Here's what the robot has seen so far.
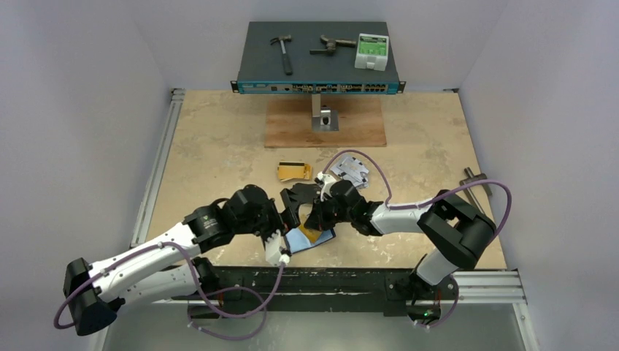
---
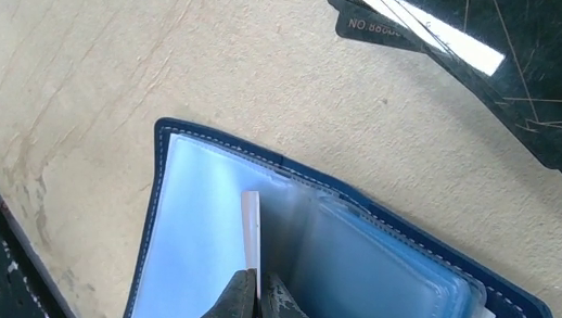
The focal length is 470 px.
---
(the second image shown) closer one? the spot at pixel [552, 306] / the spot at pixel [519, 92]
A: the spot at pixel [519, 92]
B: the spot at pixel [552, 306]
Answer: A
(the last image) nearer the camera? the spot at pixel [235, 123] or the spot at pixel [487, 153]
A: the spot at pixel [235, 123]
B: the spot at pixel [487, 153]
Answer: B
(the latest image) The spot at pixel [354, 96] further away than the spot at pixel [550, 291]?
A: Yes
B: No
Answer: A
